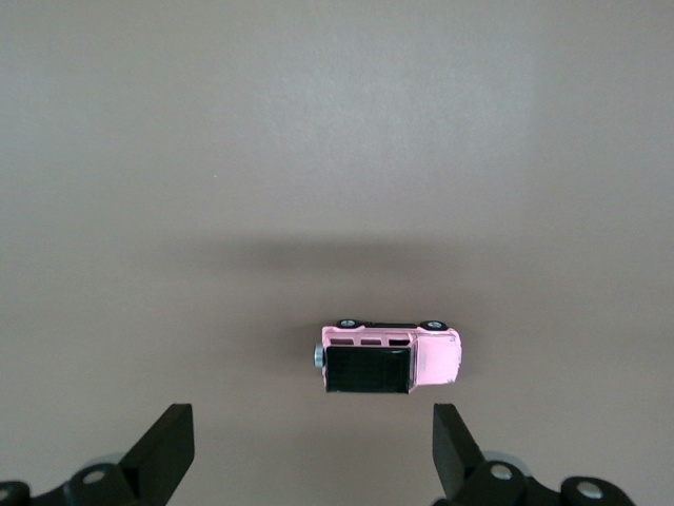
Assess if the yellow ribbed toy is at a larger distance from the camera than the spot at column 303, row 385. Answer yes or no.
yellow ribbed toy not found

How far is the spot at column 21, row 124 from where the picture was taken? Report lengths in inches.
13.6

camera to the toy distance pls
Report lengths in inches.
13.3

